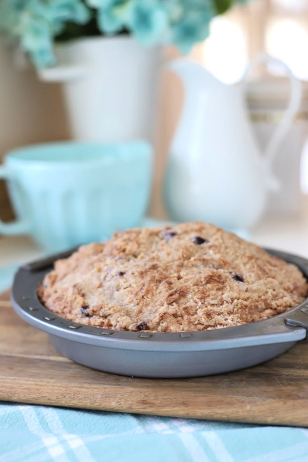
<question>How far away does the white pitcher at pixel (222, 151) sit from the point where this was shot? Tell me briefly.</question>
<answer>Approximately 111.5 centimeters.</answer>
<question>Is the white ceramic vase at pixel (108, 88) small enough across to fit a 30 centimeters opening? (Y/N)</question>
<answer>Y.</answer>
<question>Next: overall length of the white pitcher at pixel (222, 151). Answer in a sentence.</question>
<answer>My estimate is 21.5 centimeters.</answer>
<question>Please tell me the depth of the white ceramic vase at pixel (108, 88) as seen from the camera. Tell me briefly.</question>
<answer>Depth: 116.6 centimeters.</answer>
